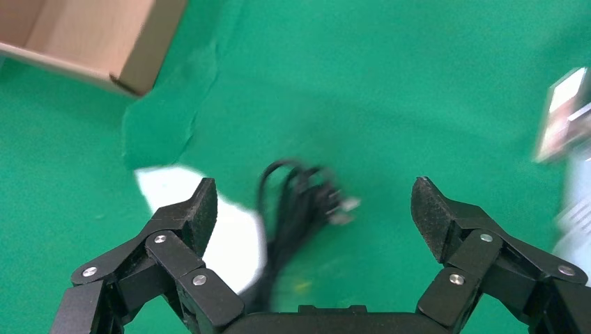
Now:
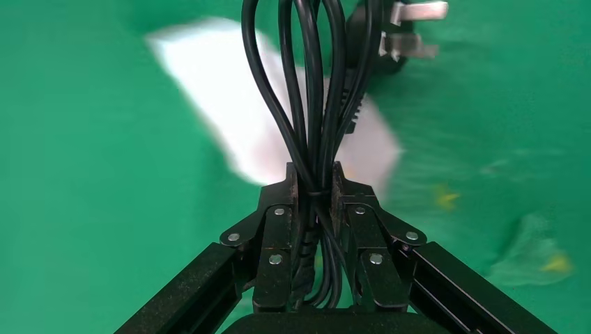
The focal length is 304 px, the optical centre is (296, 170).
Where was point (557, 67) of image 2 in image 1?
[365, 192]
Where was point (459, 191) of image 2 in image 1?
[318, 265]
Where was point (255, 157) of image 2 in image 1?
hidden
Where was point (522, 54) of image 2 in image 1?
[346, 183]
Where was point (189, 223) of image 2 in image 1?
hidden
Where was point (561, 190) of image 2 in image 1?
[376, 266]
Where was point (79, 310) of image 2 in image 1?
out of view
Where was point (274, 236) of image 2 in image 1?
on the gripper
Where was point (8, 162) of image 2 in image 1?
out of view
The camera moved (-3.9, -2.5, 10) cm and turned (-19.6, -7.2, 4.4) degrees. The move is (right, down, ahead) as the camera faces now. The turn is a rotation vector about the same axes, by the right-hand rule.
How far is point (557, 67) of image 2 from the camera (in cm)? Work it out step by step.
Same point in image 1: (365, 192)
Lens distortion: small
With the camera's turn undone = (365, 192) rotated by (19.6, 7.2, -4.4) degrees = (408, 77)
Parallax in x = 408 − 557 = -149 px
Pixels from centre = 408 − 296 = 112 px
Depth = (focal length × move right − pixels from centre × move ahead) ÷ parallax = (304 × (-3.9) − 112 × 10) ÷ (-149) = (-1185.6 − 1120) ÷ (-149) = -2305.6 ÷ (-149) = 15.5 cm
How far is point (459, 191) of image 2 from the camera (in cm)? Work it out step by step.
Same point in image 1: (318, 265)
Lens distortion: small
With the camera's turn undone = (318, 265) rotated by (19.6, 7.2, -4.4) degrees = (359, 155)
Parallax in x = 359 − 459 = -100 px
Pixels from centre = 359 − 296 = 63 px
Depth = (focal length × move right − pixels from centre × move ahead) ÷ parallax = (304 × (-3.9) − 63 × 10) ÷ (-100) = (-1185.6 − 630) ÷ (-100) = -1815.6 ÷ (-100) = 18.2 cm
